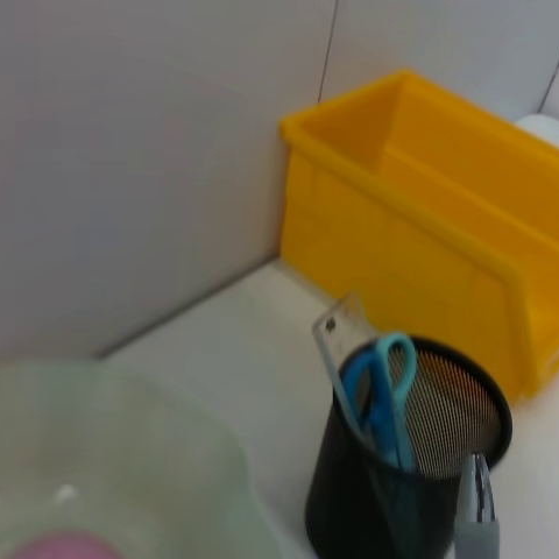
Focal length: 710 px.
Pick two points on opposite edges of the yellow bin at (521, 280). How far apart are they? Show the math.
True span ≈ 16.8 cm
Edge pixels: (385, 328), (501, 121)
Span in pixels = sqrt((501 - 385)^2 + (328 - 121)^2) = 237 px
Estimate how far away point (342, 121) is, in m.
0.502
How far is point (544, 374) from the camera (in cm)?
42.1
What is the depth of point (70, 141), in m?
0.349
